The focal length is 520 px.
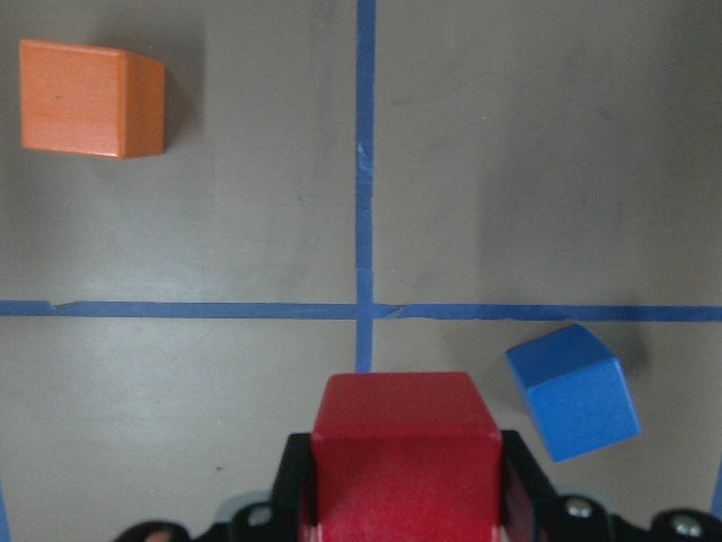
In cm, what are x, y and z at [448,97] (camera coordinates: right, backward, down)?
(4.6, -28.4, -9.4)

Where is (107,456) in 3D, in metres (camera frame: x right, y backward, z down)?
(-0.167, -0.343, 0.122)

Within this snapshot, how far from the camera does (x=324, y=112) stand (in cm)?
28.7

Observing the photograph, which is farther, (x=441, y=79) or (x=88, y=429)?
(x=88, y=429)

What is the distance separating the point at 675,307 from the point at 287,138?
9.78 inches

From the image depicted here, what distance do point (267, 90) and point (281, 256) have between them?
9.2cm

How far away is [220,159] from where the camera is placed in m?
0.29

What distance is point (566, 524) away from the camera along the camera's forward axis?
10.4cm

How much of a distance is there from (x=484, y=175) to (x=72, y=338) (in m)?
0.27

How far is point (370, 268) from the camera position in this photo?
30.9cm

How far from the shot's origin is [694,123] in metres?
0.29

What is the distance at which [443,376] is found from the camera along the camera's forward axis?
17.6 cm

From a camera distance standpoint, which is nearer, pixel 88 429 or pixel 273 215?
pixel 273 215

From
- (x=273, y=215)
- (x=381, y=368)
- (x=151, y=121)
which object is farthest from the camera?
(x=381, y=368)

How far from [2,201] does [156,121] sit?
4.31 inches

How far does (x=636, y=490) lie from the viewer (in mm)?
345

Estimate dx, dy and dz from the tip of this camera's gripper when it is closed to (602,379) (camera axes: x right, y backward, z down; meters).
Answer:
(0.111, -0.109, -0.002)

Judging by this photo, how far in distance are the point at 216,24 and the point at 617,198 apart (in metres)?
0.24

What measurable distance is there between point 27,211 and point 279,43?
0.17 meters

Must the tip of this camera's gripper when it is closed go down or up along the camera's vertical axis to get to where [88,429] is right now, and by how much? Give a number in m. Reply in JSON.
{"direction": "down", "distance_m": 0.045}

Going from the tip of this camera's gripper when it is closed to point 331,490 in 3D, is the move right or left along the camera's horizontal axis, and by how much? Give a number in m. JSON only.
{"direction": "left", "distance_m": 0.020}

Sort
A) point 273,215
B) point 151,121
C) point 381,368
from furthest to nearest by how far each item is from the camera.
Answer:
point 381,368 → point 273,215 → point 151,121

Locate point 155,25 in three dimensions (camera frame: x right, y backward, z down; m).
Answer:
(-0.110, -0.276, -0.130)

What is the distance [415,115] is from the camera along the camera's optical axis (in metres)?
0.29

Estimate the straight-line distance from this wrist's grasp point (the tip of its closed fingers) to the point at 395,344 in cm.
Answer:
16.1

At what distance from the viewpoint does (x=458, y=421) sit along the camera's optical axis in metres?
0.14

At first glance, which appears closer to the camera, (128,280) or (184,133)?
(184,133)
